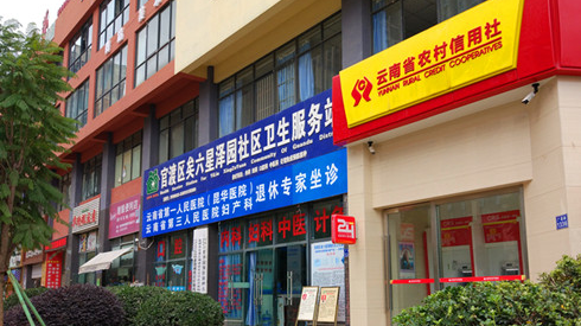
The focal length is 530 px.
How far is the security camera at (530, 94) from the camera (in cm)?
847.4
